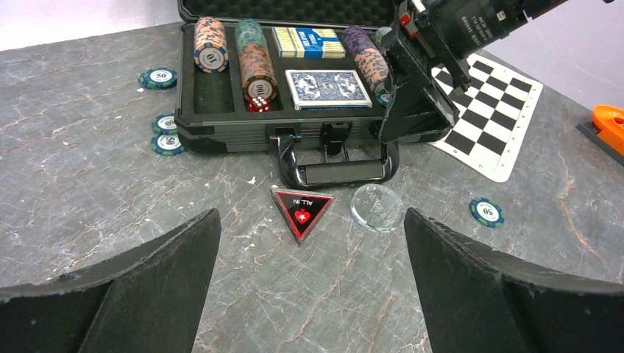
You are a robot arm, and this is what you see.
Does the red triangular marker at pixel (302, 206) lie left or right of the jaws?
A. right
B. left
B

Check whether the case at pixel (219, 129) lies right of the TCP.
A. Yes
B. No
B

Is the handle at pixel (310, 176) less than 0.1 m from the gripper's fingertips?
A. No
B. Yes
A

